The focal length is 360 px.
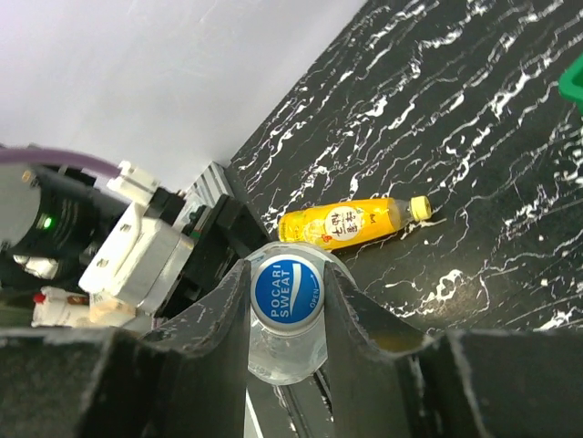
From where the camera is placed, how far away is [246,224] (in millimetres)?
247

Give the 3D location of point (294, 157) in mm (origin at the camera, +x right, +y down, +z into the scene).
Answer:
(-1, -126, 690)

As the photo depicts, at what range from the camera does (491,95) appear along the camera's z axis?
477 millimetres

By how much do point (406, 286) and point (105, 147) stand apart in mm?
666

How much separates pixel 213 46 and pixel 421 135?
446 mm

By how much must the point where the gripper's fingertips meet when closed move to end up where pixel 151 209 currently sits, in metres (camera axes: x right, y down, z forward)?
(-0.070, -0.026, 0.029)

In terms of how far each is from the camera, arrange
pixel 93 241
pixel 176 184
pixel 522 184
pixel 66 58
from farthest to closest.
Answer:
pixel 176 184 > pixel 66 58 > pixel 522 184 > pixel 93 241

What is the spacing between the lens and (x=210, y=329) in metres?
0.08

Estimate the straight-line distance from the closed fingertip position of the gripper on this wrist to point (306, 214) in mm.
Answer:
381

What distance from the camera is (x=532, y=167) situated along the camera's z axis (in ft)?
1.36

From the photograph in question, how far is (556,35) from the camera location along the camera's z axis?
0.45 m

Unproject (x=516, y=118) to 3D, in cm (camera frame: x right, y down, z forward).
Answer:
(28.0, -13.2, 44.6)

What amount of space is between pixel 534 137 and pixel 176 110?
2.129ft

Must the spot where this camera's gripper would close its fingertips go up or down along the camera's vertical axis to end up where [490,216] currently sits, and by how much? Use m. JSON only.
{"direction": "up", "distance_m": 0.027}

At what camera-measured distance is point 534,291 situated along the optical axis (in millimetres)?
373

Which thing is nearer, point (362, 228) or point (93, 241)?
point (93, 241)

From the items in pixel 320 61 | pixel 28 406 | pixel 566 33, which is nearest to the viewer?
pixel 28 406

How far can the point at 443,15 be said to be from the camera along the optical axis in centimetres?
57.7

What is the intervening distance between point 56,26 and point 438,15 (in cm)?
63.6

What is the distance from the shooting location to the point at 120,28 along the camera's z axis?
62.4cm

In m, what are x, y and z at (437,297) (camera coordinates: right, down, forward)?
(0.174, 0.090, 0.434)

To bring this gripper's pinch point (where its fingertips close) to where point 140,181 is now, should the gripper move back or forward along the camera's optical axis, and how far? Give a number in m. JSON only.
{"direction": "forward", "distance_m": 0.024}

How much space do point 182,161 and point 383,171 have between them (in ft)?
1.65

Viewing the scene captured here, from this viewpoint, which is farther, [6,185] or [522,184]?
[522,184]

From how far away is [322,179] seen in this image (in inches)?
24.47

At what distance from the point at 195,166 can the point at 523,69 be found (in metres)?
0.68

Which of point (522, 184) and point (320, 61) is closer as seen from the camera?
point (522, 184)
